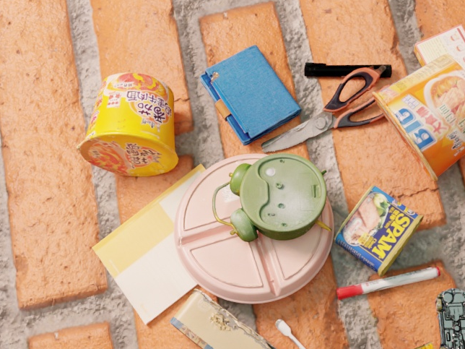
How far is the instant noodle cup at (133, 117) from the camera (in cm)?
96.1
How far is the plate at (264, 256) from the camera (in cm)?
93.7
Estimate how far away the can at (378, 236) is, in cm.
92.3
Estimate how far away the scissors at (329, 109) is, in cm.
98.5
